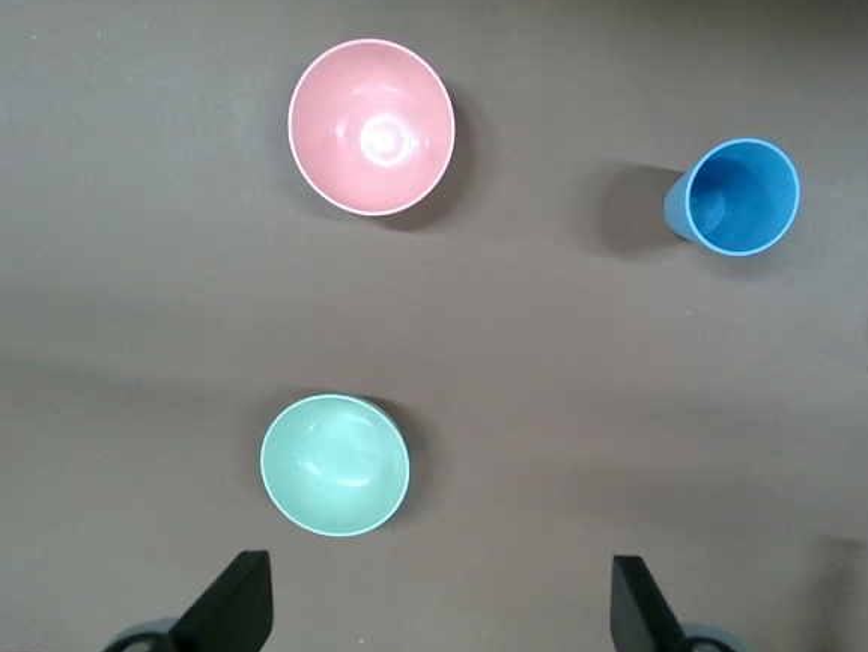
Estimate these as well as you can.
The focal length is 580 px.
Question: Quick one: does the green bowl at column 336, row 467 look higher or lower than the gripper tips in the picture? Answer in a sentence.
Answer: In the picture, the green bowl at column 336, row 467 appears higher than the gripper tips.

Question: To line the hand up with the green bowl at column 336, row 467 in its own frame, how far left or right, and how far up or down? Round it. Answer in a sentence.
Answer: It's 5 inches left and 4 inches down.

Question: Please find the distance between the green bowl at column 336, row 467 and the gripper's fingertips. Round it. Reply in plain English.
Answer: Distance from the fingertips to the green bowl at column 336, row 467: 17 inches.

